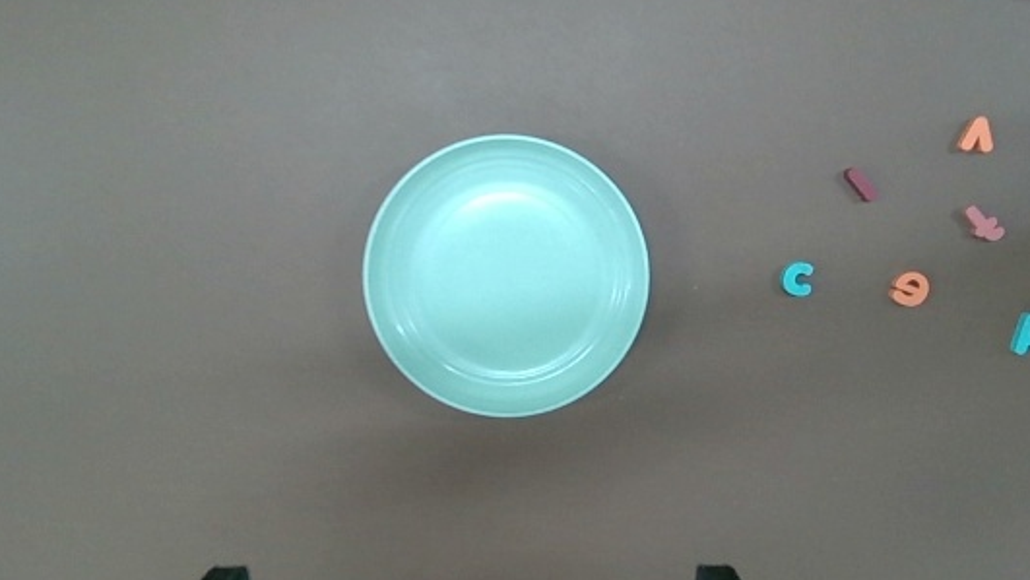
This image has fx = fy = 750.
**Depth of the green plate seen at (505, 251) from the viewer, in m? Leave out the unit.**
0.538

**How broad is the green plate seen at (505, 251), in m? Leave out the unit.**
0.197

